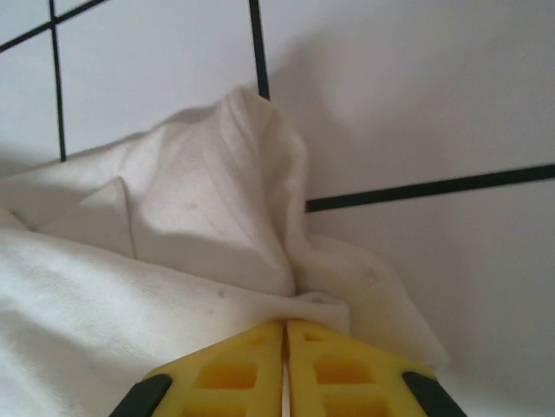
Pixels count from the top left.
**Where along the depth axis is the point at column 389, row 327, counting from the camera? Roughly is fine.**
9cm

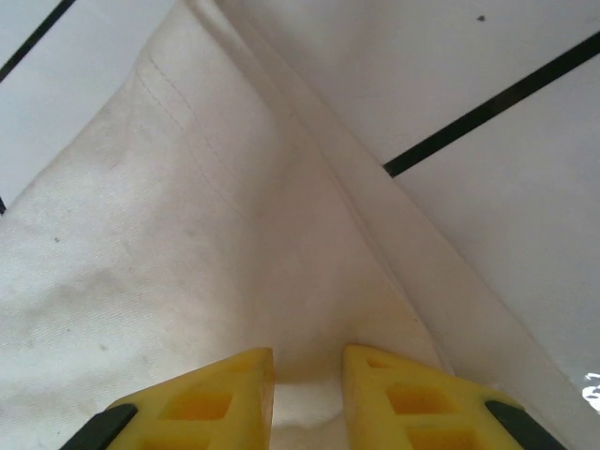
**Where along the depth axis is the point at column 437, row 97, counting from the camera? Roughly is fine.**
8cm

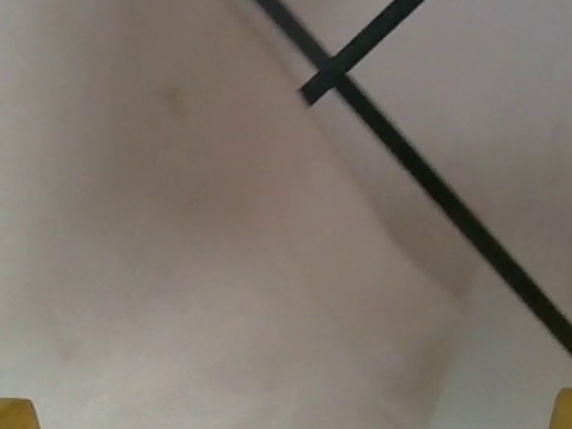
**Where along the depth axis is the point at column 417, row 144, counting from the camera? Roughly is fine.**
12cm

